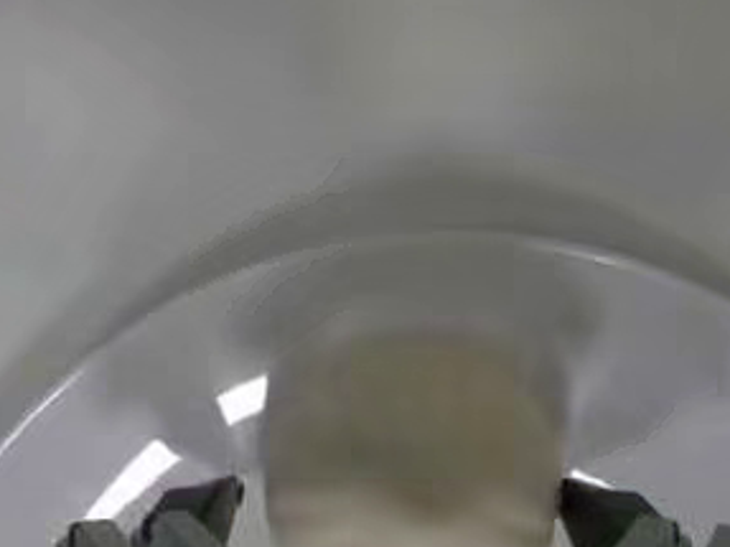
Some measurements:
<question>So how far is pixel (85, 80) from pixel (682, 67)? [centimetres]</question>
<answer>About 18.4cm</answer>
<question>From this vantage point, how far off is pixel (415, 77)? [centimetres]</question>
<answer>About 25.7cm</answer>
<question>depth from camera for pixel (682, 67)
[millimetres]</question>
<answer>About 257mm</answer>
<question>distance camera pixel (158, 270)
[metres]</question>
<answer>About 0.250m</answer>
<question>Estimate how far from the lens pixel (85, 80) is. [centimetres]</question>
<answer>About 25.8cm</answer>
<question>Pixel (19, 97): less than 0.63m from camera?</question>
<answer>Yes</answer>
